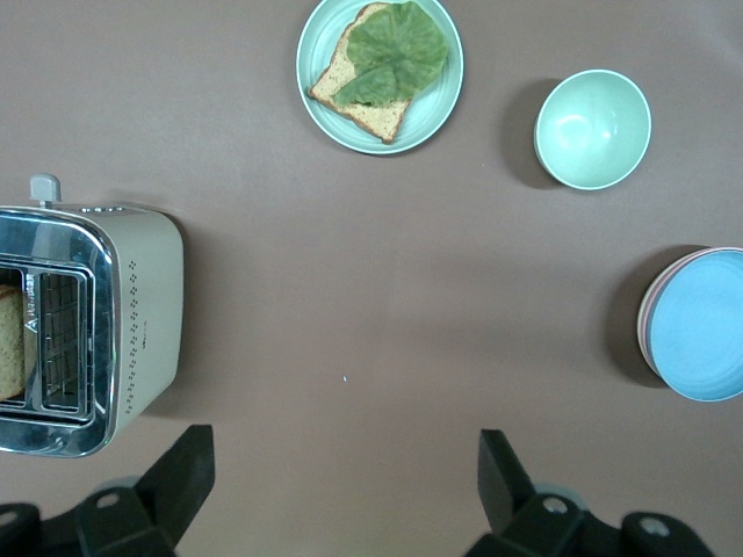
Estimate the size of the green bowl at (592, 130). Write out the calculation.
Actual span ≈ 13.3 cm
Edges: (543, 104), (644, 154)
Span in the image = √((644 - 543)² + (154 - 104)²) = 113 px
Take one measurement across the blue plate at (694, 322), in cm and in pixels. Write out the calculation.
Actual span ≈ 18.9 cm
Edges: (694, 257), (694, 398)
Span in the image = 398 - 257 = 141 px
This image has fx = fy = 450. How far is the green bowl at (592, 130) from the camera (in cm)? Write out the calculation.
Distance from the camera = focal length × actual span / span in the image = 450 × 13.3 / 113 = 53.0 cm
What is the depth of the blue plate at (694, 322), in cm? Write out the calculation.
Distance from the camera = focal length × actual span / span in the image = 450 × 18.9 / 141 = 60.3 cm
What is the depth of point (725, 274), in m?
0.580
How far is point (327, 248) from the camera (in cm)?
59.2
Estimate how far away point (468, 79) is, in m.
0.555
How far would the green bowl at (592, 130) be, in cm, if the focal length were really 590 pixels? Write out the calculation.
Distance from the camera = focal length × actual span / span in the image = 590 × 13.3 / 113 = 69.4 cm
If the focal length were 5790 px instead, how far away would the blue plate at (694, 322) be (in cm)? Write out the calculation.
Distance from the camera = focal length × actual span / span in the image = 5790 × 18.9 / 141 = 776.1 cm
